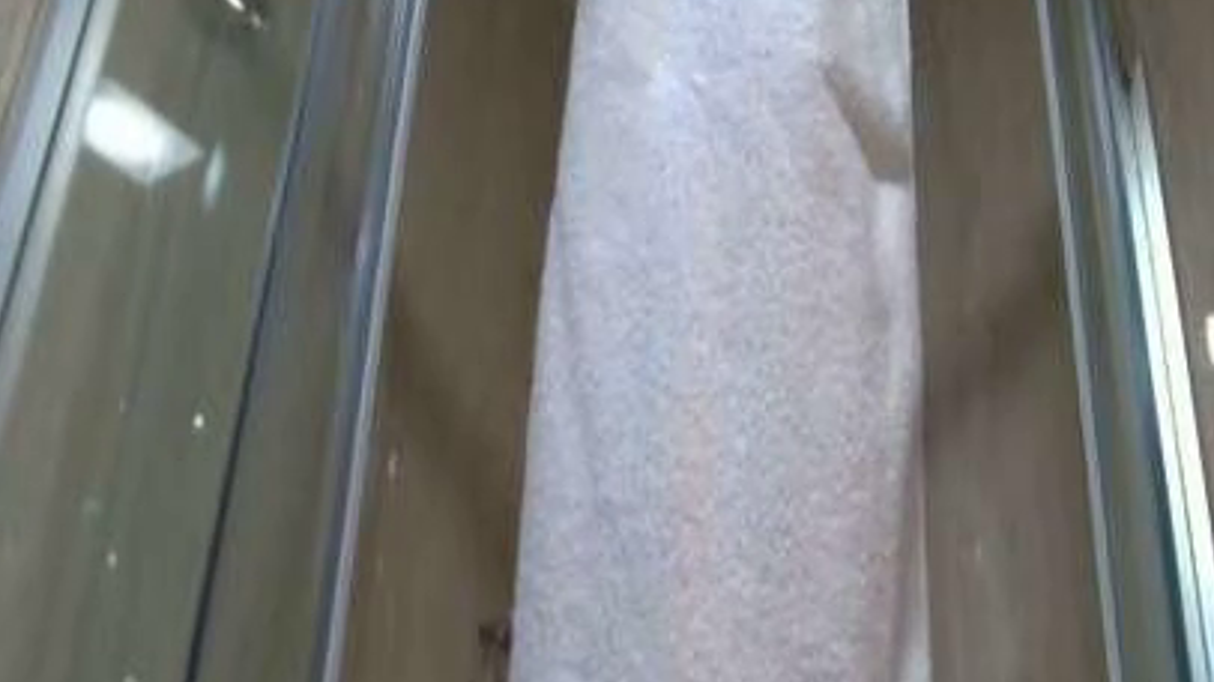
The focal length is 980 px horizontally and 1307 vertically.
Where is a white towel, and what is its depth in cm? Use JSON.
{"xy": [725, 680], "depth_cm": 36.7}
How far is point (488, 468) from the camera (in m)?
1.32
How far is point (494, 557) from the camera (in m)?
1.28
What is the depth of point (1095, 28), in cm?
85.3
